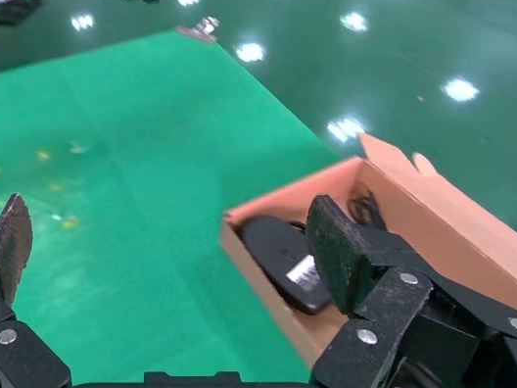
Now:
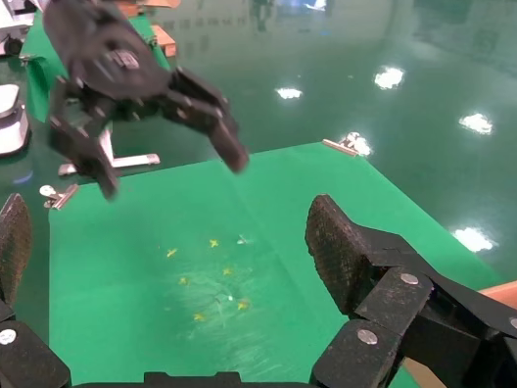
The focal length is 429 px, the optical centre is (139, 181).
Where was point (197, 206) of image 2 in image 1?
[28, 114]
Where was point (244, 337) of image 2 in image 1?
[66, 261]
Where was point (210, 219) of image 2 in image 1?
[42, 129]
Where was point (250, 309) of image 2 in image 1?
[77, 227]
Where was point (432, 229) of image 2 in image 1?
[282, 117]
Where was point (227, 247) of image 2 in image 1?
[58, 158]
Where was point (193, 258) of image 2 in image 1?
[17, 176]
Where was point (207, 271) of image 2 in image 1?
[31, 190]
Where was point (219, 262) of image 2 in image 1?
[47, 177]
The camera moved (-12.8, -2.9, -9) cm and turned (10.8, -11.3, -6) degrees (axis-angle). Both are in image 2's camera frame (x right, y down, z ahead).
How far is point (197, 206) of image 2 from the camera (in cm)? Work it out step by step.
Match in image 1: (28, 114)
Lens distortion: small
With the camera's turn undone = (28, 114) rotated by (-10.8, 11.3, 6) degrees = (119, 190)
Disparity in x = 119 - 197 = -78 px
Pixels from centre = 119 - 139 = -20 px
Depth = (focal length * move right - pixels from centre * move ahead) / disparity = (429 * (-12.8) - (-20) * (-9)) / (-78) = (-5491.2 - 180) / (-78) = -5671.2 / (-78) = 72.7 cm
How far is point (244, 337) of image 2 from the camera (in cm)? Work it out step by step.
Match in image 1: (66, 261)
Lens distortion: small
With the camera's turn undone = (66, 261) rotated by (-10.8, 11.3, 6) degrees = (137, 343)
Disparity in x = 137 - 244 = -107 px
Pixels from centre = 137 - 139 = -2 px
Depth = (focal length * move right - pixels from centre * move ahead) / disparity = (429 * (-12.8) - (-2) * (-9)) / (-107) = (-5491.2 - 18) / (-107) = -5509.2 / (-107) = 51.5 cm
